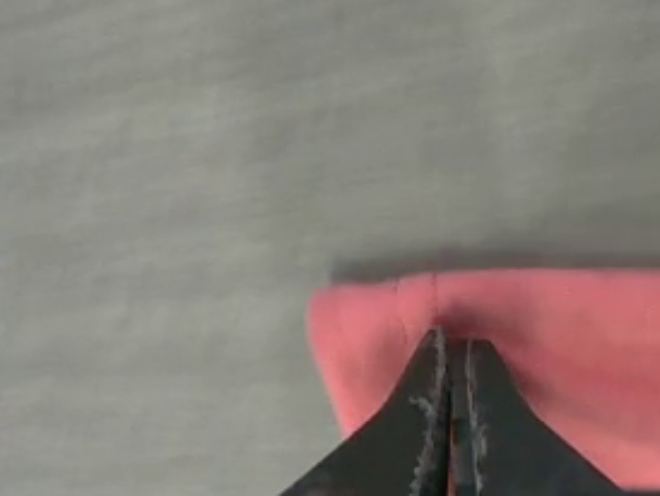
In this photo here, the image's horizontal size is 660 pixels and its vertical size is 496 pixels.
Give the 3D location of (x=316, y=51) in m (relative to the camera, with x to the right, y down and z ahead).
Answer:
(-0.002, -0.031, 0.152)

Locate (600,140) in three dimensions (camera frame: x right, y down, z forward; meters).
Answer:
(0.040, -0.016, 0.137)

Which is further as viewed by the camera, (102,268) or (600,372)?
(102,268)

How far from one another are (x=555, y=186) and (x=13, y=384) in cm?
11.2

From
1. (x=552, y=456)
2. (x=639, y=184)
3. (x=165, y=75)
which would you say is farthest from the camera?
(x=165, y=75)

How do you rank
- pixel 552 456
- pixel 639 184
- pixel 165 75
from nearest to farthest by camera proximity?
pixel 552 456, pixel 639 184, pixel 165 75

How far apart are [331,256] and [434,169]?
2.4cm

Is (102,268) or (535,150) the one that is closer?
(535,150)

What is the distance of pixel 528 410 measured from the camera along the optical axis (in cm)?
10.8

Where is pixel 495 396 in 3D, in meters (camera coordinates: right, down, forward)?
(0.020, 0.018, 0.114)

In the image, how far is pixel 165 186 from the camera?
0.552ft

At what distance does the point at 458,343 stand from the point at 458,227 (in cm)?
1.9

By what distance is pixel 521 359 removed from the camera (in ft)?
0.48

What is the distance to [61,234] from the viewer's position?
0.18 m

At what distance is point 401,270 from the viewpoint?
15.5 cm

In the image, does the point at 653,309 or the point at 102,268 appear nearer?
the point at 653,309

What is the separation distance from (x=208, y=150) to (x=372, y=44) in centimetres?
3.4

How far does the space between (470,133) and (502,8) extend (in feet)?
0.06

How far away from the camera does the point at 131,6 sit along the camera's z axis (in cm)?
16.3

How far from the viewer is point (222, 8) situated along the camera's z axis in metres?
0.16

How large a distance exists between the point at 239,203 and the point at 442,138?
3.7cm

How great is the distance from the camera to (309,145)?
156mm

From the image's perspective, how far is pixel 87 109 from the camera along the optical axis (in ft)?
0.56
